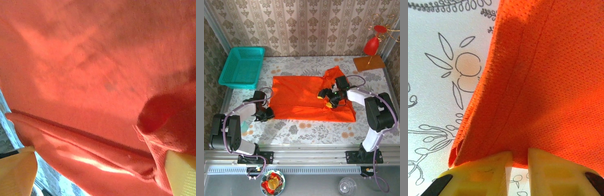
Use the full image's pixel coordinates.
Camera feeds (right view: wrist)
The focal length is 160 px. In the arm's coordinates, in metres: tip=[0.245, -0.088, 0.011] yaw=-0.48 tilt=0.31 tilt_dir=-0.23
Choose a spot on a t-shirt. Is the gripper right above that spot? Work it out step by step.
T-shirt: pixel (567, 81)
Going straight down, the gripper lands at: (518, 156)
Offset right in the image ≈ 0.025 m
Offset up in the image ≈ 0.043 m
Image right, in the arm's axes = (cos(yaw), sin(yaw)) = (cos(-0.48), sin(-0.48)) = (0.887, -0.462)
Image up, in the arm's axes = (-sin(yaw), cos(yaw)) = (0.462, 0.887)
Move = offset right × image right + offset up × image up = 0.025 × (0.887, -0.462) + 0.043 × (0.462, 0.887) = (0.042, 0.027) m
Target = tip + move = (0.245, -0.088) + (0.042, 0.027) = (0.287, -0.061) m
Length of the move = √(0.042² + 0.027²) = 0.050 m
Lined up (within 0.02 m)? 0.050 ≥ 0.02, so no
